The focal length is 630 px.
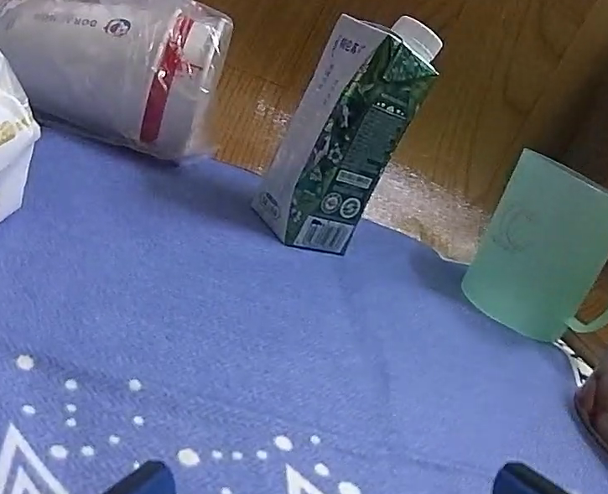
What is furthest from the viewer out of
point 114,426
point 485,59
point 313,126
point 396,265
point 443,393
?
point 485,59

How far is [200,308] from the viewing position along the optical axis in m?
0.229

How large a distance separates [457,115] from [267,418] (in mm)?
319

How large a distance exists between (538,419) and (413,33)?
0.653ft

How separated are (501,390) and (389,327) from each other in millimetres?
60

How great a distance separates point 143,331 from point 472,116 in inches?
12.78

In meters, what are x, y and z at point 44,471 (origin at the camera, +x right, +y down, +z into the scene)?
(-0.065, 0.053, 0.137)

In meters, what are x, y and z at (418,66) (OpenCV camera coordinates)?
(0.055, -0.090, 0.297)

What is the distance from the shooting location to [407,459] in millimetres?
202

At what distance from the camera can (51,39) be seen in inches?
11.67

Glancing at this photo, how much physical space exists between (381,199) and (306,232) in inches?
5.14

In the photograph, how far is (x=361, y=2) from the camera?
40.2cm

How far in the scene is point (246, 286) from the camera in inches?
10.14

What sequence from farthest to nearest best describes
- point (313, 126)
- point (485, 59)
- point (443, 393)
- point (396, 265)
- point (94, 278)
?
point (485, 59), point (396, 265), point (313, 126), point (443, 393), point (94, 278)

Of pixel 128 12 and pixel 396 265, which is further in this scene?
pixel 396 265

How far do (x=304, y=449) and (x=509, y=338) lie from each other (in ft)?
0.606

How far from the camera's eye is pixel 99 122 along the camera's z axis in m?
0.312

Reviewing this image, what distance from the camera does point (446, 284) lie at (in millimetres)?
358

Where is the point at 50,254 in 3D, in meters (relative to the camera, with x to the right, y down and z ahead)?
(-0.092, 0.001, 0.216)

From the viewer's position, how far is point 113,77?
0.996ft

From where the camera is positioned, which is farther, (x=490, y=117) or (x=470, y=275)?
(x=490, y=117)

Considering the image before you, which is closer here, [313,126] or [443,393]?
[443,393]

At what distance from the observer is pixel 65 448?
147mm
